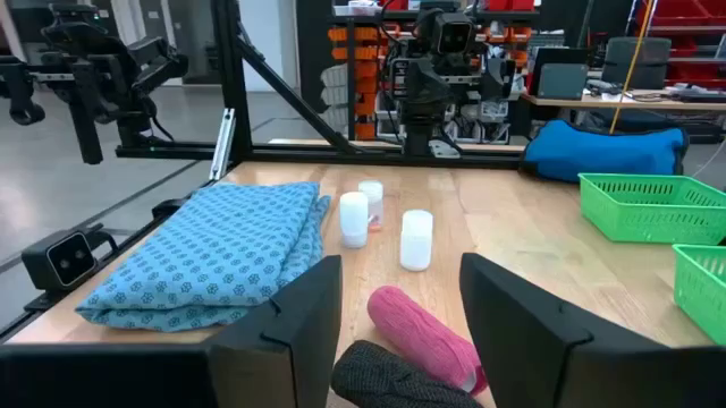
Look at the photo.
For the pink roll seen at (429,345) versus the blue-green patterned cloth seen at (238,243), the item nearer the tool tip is the pink roll.
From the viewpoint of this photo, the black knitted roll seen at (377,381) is 0.24 m away.
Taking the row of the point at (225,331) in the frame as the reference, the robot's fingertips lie above it.
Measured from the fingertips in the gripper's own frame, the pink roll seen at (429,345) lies 0.03 m right, 0.13 m down and 0.11 m forward.
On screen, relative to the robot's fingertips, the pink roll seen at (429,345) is lower.
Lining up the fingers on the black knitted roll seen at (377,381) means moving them 0.00 m left and 0.14 m down.
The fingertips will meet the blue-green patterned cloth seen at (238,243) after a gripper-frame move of 0.13 m left, 0.10 m down and 0.22 m forward.
